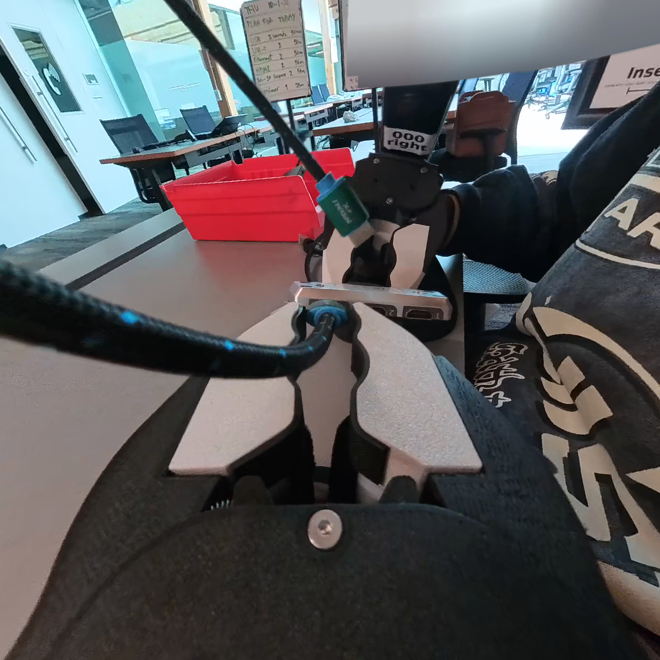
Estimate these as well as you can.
- Camera-to-red bin at column 244, row 206 range?
- 0.468 m
- Is the camera closer to point column 161, row 581 than to point column 26, row 53? Write 1 for yes and 0 for no.
- 1
- what is distance of point column 121, row 229 to the camera
- 3.457 m
- depth of point column 71, row 183
- 3.987 m
- Given 0.8 m, is point column 227, row 283 nearer the camera than that? Write 1 for yes and 0 for no.
- 1
